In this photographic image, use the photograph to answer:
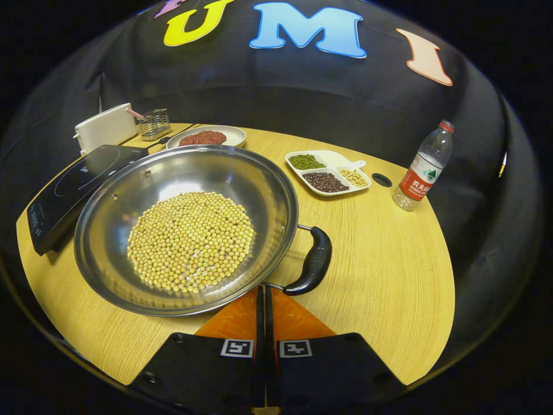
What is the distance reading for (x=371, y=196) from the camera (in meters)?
0.348

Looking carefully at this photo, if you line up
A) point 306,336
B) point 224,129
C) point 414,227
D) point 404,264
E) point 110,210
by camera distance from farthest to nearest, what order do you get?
1. point 224,129
2. point 414,227
3. point 404,264
4. point 110,210
5. point 306,336

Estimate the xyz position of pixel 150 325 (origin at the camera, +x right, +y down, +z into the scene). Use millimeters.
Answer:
(-139, 151, 127)

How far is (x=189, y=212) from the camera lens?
0.781 ft

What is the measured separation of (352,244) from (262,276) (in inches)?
6.96

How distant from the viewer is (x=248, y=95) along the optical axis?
1.694 ft

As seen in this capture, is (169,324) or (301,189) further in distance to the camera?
(301,189)

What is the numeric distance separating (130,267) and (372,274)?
1.028ft

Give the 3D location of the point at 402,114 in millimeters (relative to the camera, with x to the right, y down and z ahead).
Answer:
(393, -324, 400)

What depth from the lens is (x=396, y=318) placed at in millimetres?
158

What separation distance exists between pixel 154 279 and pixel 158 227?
0.085m

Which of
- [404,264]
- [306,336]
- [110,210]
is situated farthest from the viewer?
[404,264]

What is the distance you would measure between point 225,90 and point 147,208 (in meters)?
0.555

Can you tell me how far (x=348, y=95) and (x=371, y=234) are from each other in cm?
46.2

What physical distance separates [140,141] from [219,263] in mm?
585

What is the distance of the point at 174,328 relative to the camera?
0.440ft

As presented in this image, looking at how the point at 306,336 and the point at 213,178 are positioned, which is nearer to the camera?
the point at 306,336

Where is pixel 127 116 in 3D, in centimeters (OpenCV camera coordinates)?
(-51.1, -37.2, 40.6)

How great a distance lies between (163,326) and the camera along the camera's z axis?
0.434 feet

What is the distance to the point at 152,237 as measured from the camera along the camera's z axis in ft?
0.653

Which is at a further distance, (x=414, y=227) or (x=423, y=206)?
(x=423, y=206)

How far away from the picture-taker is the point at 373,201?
33.6 centimetres

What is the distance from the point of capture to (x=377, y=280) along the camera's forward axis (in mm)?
205
